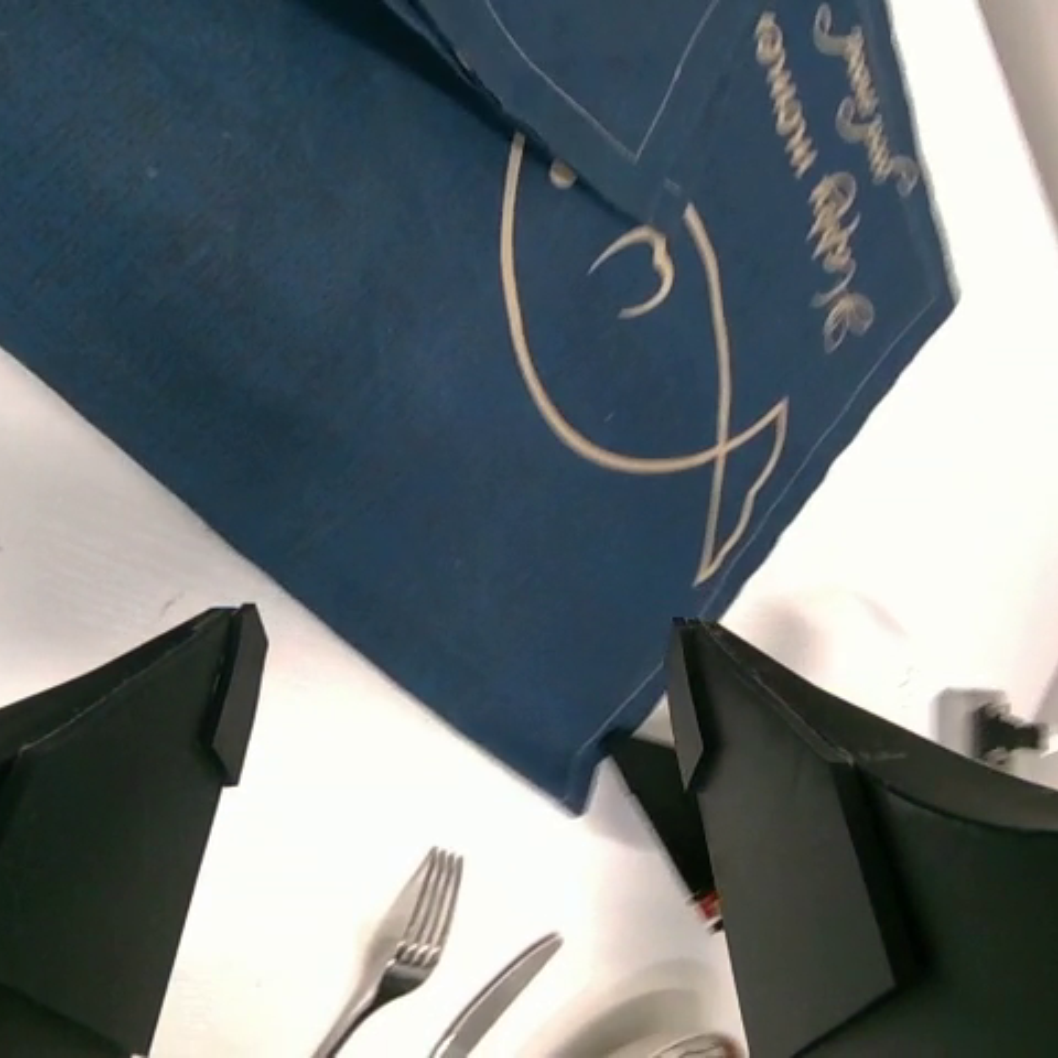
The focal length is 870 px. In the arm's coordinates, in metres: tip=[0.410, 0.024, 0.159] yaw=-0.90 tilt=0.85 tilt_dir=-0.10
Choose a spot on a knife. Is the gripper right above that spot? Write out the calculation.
Knife: pixel (497, 997)
Where the gripper would land: (177, 473)
Error right in the image: about 0.131 m
Error up in the image: about -0.287 m
Image right, in the arm's axes = (cos(yaw), sin(yaw)) = (cos(-0.90), sin(-0.90)) = (0.622, -0.783)
Image up, in the arm's axes = (-sin(yaw), cos(yaw)) = (0.783, 0.622)
Move = error right * image right + error up * image up = 0.131 * (0.622, -0.783) + (-0.287) * (0.783, 0.622) = (-0.143, -0.281) m
Target = tip + move = (0.410, 0.024) + (-0.143, -0.281) = (0.267, -0.257) m
Length of the move = sqrt((-0.143)^2 + (-0.281)^2) = 0.315 m
Lined up (within 0.02 m)? 0.315 >= 0.02, so no
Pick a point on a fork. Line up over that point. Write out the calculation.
Fork: pixel (402, 957)
Where the gripper would land: (177, 473)
Error right in the image: about 0.070 m
Error up in the image: about -0.219 m
Image right, in the arm's axes = (cos(yaw), sin(yaw)) = (cos(-0.90), sin(-0.90)) = (0.622, -0.783)
Image up, in the arm's axes = (-sin(yaw), cos(yaw)) = (0.783, 0.622)
Move = error right * image right + error up * image up = 0.070 * (0.622, -0.783) + (-0.219) * (0.783, 0.622) = (-0.128, -0.191) m
Target = tip + move = (0.410, 0.024) + (-0.128, -0.191) = (0.282, -0.167) m
Length of the move = sqrt((-0.128)^2 + (-0.191)^2) = 0.230 m
Already lined up (within 0.02 m)? 0.230 >= 0.02, so no
